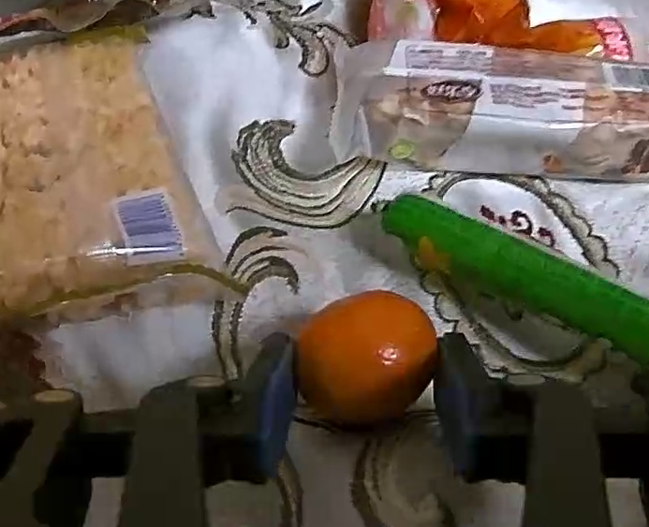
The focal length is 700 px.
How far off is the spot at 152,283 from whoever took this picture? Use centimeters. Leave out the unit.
18.8

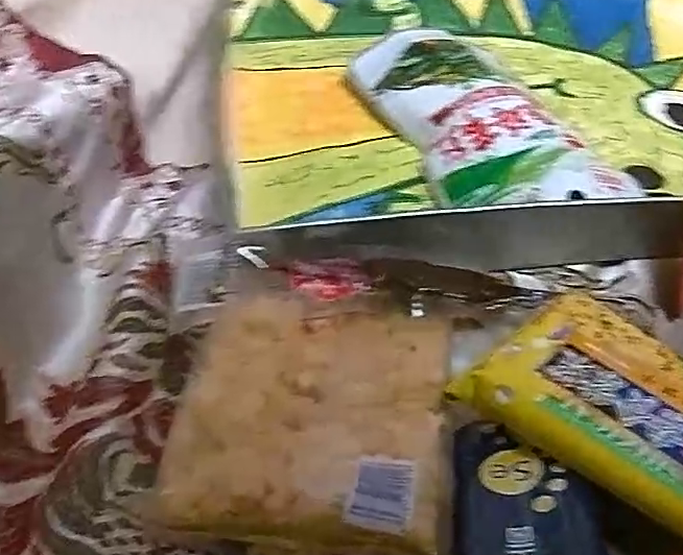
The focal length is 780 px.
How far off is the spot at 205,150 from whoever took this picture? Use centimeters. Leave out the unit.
38.0

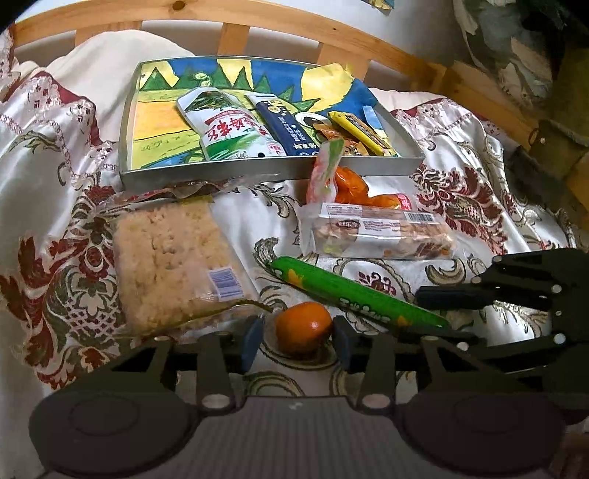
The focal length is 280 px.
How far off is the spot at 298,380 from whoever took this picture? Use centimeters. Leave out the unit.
13.3

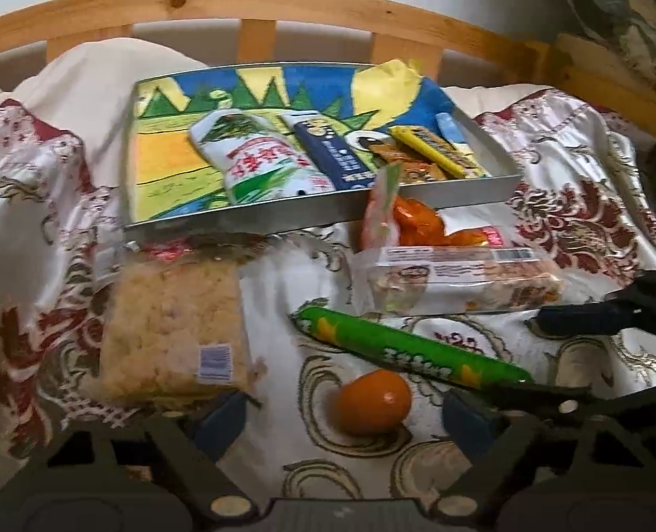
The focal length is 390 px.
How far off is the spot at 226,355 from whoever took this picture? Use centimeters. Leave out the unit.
16.8

